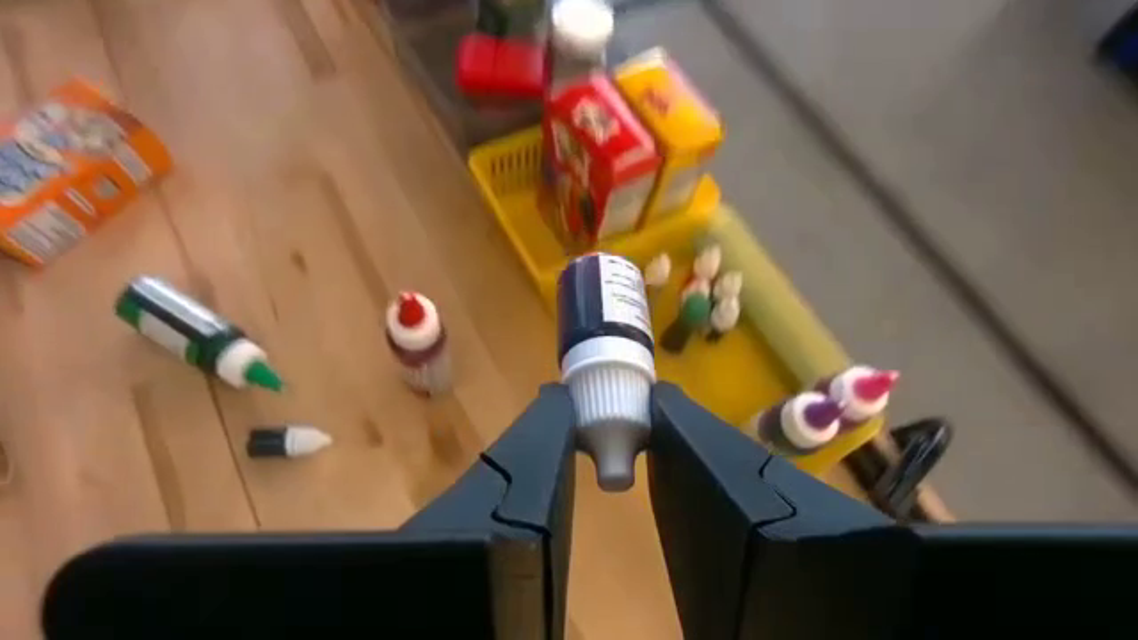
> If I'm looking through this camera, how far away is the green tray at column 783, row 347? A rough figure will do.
0.41 m
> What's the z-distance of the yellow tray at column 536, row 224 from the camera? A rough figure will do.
0.46 m
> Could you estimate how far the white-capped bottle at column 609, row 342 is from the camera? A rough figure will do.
0.11 m
